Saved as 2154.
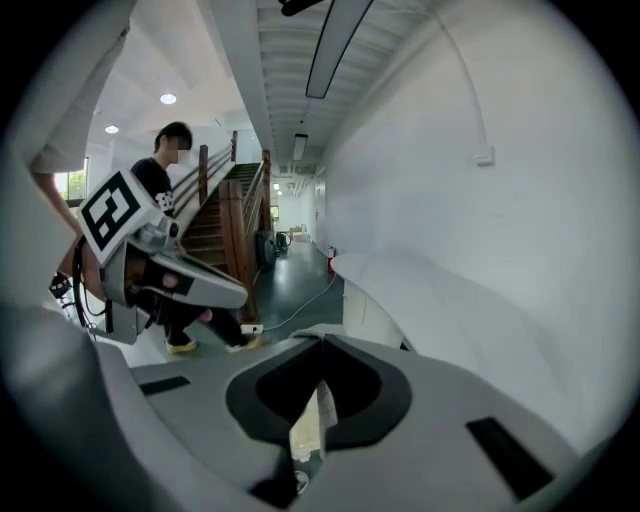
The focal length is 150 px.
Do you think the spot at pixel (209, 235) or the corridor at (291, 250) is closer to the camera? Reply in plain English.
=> Between the spot at pixel (209, 235) and the corridor at (291, 250), the one more in the foreground is the spot at pixel (209, 235).
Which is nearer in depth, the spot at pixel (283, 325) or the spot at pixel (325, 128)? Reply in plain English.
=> Of the spot at pixel (283, 325) and the spot at pixel (325, 128), the camera is closer to the spot at pixel (283, 325).
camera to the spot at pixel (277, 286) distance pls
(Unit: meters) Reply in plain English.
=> The camera depth at the spot at pixel (277, 286) is 2.12 m.
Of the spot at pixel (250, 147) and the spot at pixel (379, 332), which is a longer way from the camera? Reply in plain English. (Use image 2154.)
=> Between the spot at pixel (250, 147) and the spot at pixel (379, 332), the one lying at greater depth is the spot at pixel (250, 147).
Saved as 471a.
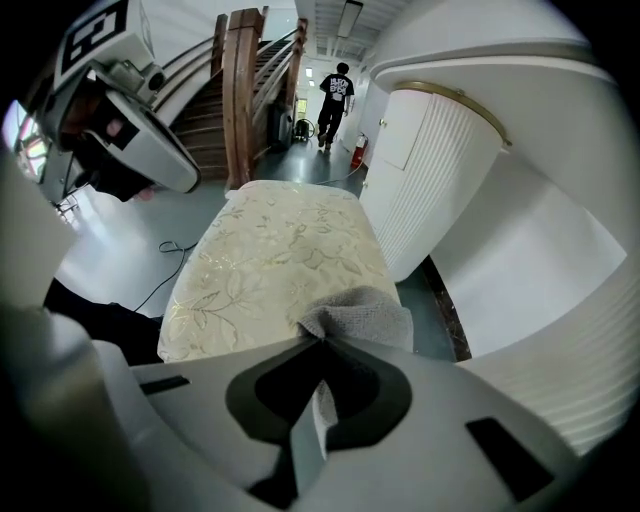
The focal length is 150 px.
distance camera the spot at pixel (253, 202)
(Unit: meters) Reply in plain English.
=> Looking through the camera, the spot at pixel (253, 202) is about 0.21 m away.
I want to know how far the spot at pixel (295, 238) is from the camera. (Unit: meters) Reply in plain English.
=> The estimated depth of the spot at pixel (295, 238) from the camera is 0.18 m.
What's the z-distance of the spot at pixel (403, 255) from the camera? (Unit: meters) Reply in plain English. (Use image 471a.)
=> The image puts the spot at pixel (403, 255) at a depth of 0.53 m.
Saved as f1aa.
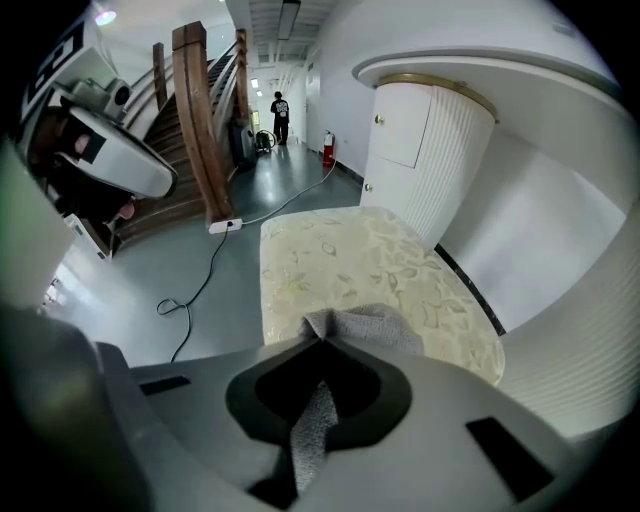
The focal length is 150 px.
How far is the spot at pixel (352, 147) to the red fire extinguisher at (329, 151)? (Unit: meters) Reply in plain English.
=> Going straight from the spot at pixel (352, 147) to the red fire extinguisher at (329, 151) covers 0.50 m.
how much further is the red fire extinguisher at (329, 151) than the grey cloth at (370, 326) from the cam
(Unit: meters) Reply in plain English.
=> Behind the grey cloth at (370, 326), at a greater camera distance, sits the red fire extinguisher at (329, 151), by 1.69 m.
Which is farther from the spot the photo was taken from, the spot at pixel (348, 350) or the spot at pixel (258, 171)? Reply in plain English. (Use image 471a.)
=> When the spot at pixel (348, 350) and the spot at pixel (258, 171) are compared by camera distance, the farther is the spot at pixel (258, 171).
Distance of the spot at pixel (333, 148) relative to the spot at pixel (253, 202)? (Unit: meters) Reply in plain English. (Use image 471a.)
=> As the crow flies, the spot at pixel (253, 202) to the spot at pixel (333, 148) is 3.28 m.
